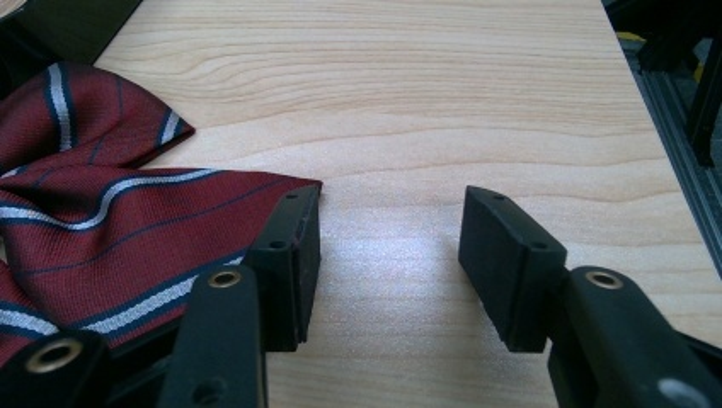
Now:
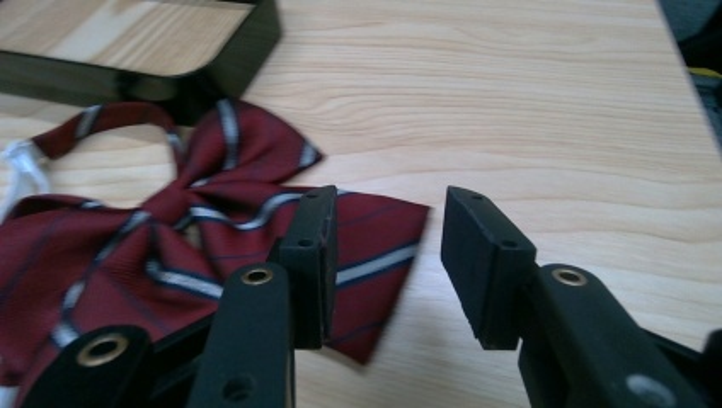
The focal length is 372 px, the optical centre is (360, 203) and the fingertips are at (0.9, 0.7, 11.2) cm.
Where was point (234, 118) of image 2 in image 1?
[63, 86]
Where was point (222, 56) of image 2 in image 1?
[41, 4]
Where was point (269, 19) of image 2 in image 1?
out of view
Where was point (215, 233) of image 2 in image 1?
[30, 239]
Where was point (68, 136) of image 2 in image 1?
out of view
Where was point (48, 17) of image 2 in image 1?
out of view
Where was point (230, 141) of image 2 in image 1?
[63, 117]
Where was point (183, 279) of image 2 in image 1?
out of view
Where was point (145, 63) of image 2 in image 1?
out of view
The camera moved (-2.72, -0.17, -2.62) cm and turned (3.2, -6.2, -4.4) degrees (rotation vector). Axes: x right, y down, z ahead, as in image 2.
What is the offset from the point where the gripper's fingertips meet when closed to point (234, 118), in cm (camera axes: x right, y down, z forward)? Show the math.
Match in image 1: (63, 86)
Lens distortion: small
With the camera's turn undone = (63, 86) rotated by (-3.2, 6.2, 4.4) degrees = (136, 97)
Parallax in x = 136 - 234 = -98 px
Pixels from centre = 136 - 360 = -224 px
Depth = (focal length · move right - pixels from centre · move ahead) / parallax = (372 · (-2.72) - (-224) · (-2.62)) / (-98) = (-1011.84 - 586.88) / (-98) = -1598.72 / (-98) = 16.3 cm
Right of the camera = (x - centre x) · depth / focal length = (234 - 360) · 16.3 / 372 = -5.5 cm
Down from the camera = (y - centre y) · depth / focal length = (118 - 203) · 16.3 / 372 = -3.7 cm
From the fingertips = (right, down, depth) - fingertips = (-5.5, -3.7, 16.3) - (0.9, 0.7, 11.2) = (-6.4, -4.4, 5.1) cm
Between the fingers? no
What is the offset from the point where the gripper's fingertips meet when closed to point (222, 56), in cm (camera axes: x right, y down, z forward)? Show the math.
Match in image 1: (41, 4)
Lens distortion: small
With the camera's turn undone = (41, 4) rotated by (-3.2, 6.2, 4.4) degrees = (126, 24)
Parallax in x = 126 - 222 = -96 px
Pixels from centre = 126 - 360 = -234 px
Depth = (focal length · move right - pixels from centre · move ahead) / parallax = (372 · (-2.72) - (-234) · (-2.62)) / (-96) = (-1011.84 - 613.08) / (-96) = -1624.92 / (-96) = 16.9 cm
Right of the camera = (x - centre x) · depth / focal length = (222 - 360) · 16.9 / 372 = -6.3 cm
Down from the camera = (y - centre y) · depth / focal length = (56 - 203) · 16.9 / 372 = -6.7 cm
From the fingertips = (right, down, depth) - fingertips = (-6.3, -6.7, 16.9) - (0.9, 0.7, 11.2) = (-7.2, -7.4, 5.7) cm
Between the fingers? no
